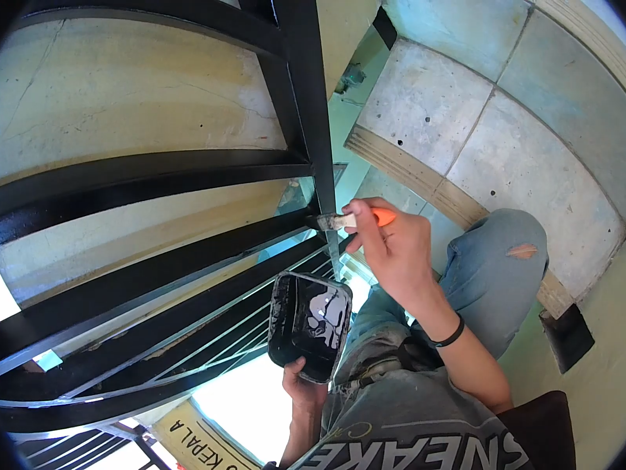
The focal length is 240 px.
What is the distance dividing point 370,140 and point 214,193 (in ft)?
1.005

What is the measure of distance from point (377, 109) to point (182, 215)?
14.42 inches

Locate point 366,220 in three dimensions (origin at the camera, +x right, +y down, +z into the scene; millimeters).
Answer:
(54, -15, 239)

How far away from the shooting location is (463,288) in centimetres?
27.9

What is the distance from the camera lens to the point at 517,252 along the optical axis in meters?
0.200

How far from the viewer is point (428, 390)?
26.0 centimetres

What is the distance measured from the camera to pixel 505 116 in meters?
0.264

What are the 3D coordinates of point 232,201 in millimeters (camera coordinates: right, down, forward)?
(-98, -41, 280)

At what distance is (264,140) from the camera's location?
9.88 inches

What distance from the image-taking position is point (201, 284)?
333 millimetres

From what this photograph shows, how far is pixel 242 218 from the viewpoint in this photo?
324 millimetres

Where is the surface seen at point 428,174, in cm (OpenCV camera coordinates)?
(20.2, -10.6, 37.7)

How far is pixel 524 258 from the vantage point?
0.196 metres

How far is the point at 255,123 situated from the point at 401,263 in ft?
0.676

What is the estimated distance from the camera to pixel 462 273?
0.933 ft
